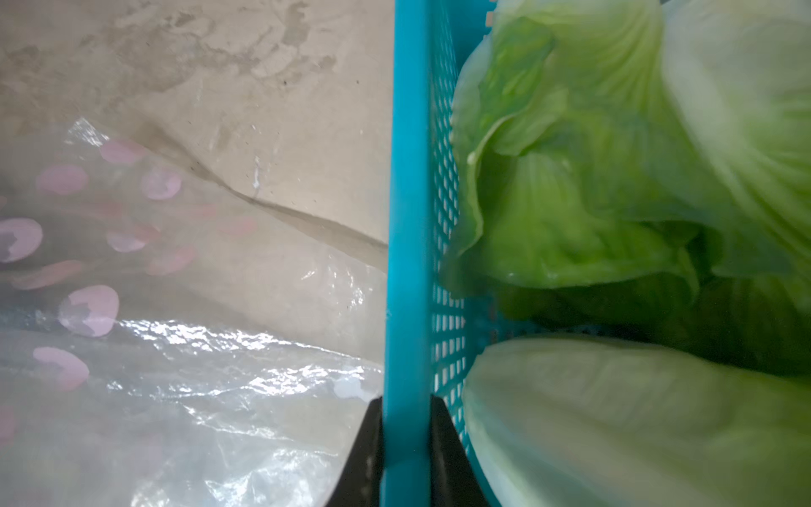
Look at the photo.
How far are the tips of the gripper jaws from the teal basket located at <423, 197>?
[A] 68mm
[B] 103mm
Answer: A
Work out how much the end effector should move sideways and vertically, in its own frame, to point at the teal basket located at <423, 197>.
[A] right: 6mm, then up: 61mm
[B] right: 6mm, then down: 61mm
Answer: A
